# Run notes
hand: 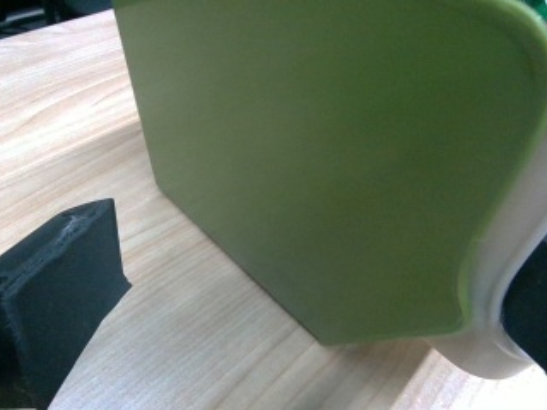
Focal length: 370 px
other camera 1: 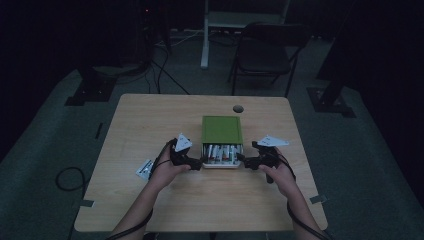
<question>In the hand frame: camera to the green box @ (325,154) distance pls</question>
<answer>9.0 cm.</answer>
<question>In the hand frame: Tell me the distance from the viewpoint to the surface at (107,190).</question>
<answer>19.6 cm.</answer>
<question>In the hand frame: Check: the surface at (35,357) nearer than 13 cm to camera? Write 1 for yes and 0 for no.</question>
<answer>1</answer>
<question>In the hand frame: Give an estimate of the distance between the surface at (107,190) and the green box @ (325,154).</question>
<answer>14.7 cm.</answer>
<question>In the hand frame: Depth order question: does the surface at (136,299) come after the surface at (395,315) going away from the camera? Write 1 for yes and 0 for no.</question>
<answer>1</answer>
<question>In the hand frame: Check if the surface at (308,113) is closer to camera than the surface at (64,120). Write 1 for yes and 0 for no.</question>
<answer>1</answer>
